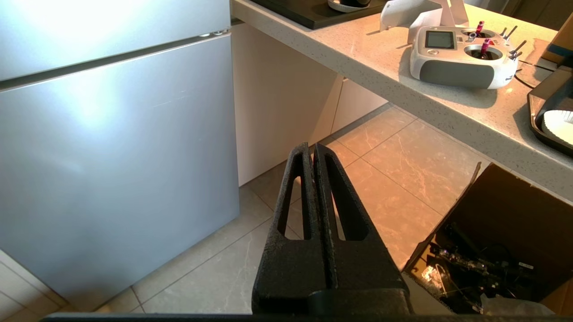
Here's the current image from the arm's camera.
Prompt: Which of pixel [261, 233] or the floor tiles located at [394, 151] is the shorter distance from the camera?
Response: pixel [261, 233]

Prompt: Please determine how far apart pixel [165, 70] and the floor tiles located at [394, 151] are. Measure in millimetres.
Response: approx. 1271 mm

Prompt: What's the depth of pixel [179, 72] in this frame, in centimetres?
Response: approx. 65.9 cm

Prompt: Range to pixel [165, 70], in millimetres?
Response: approx. 633 mm

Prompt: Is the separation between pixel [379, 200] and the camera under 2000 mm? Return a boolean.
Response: true

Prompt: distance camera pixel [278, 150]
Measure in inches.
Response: approx. 49.5 in

